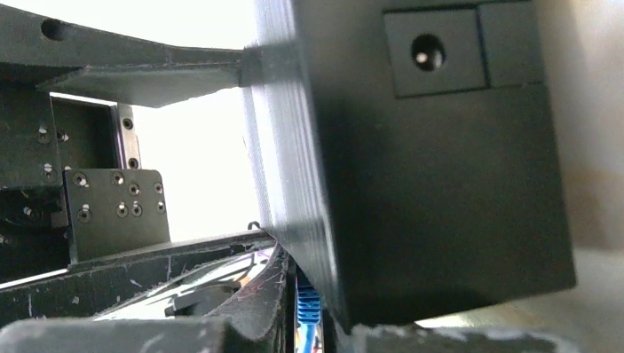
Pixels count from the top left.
distance to the point at (67, 143) minus distance to the point at (468, 62) (cm) ... 12
nearer item, the point at (596, 284) vs the point at (168, 66) ... point at (596, 284)
front-most of the point at (331, 68), the point at (29, 239) ... point at (331, 68)
camera range to the point at (212, 67) (cm) ... 15
the point at (29, 239) to the point at (596, 284) straight line (cm) ... 18
